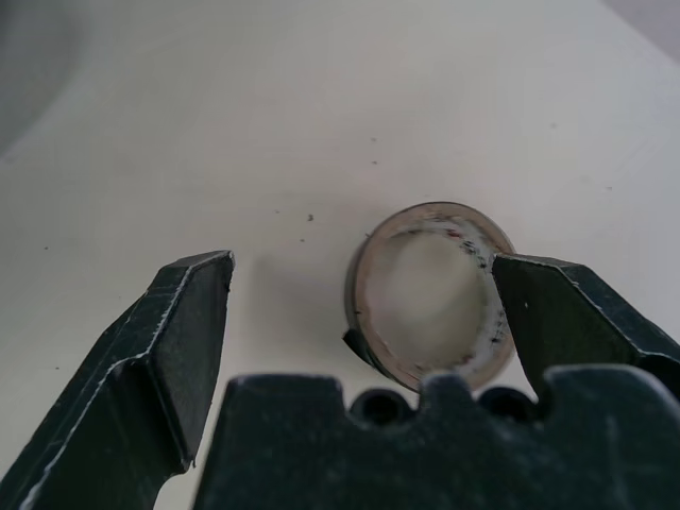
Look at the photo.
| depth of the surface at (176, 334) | 67 millimetres |
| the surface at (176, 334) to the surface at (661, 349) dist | 72 millimetres |
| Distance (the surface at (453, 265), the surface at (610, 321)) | 61 millimetres |
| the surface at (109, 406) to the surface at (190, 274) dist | 27 millimetres |
